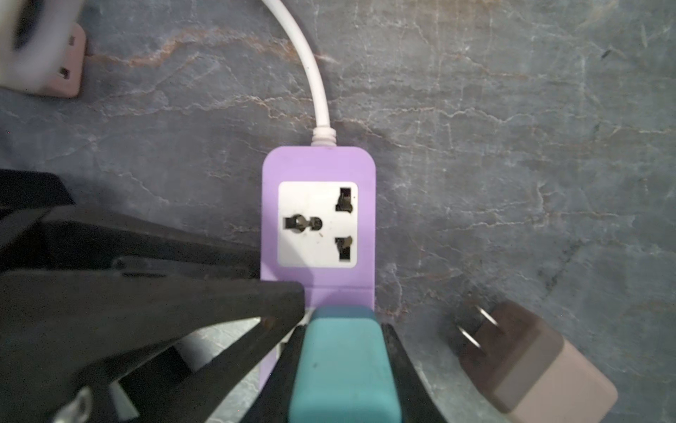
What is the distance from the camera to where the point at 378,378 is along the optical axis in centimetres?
6.0

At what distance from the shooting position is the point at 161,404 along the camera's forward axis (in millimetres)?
73

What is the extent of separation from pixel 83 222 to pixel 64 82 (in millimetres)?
111

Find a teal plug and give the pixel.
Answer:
[343, 366]

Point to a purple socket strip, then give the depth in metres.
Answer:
[318, 165], 0.100 metres

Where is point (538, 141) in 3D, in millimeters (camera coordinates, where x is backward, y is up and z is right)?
(-126, 31, 104)

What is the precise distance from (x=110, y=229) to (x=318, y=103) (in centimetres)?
9.8

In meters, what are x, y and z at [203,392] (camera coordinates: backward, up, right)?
(-0.074, -0.055, -0.043)

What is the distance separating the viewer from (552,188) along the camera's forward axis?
125 mm

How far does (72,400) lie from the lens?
49 millimetres

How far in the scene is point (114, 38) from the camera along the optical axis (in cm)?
14.1

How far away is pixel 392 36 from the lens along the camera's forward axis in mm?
131

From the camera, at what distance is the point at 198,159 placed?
13.7cm

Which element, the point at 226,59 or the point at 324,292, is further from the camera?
the point at 226,59

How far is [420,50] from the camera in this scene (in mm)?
130

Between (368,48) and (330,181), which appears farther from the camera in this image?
(368,48)

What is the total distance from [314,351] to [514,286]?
0.114 meters

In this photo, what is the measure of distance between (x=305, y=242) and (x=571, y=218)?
138 millimetres

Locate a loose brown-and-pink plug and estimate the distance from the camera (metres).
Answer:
[530,362], 0.098 metres

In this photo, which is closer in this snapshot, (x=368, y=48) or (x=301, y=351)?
(x=301, y=351)
